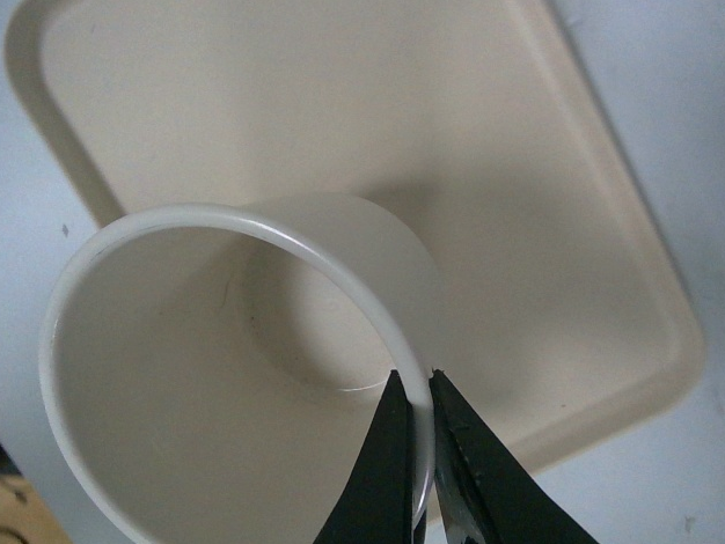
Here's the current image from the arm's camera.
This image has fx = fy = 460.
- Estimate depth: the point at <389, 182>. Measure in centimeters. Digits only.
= 21.4
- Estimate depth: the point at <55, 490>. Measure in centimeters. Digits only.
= 25.1
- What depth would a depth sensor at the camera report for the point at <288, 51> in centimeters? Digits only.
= 20.9
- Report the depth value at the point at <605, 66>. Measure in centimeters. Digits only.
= 20.3
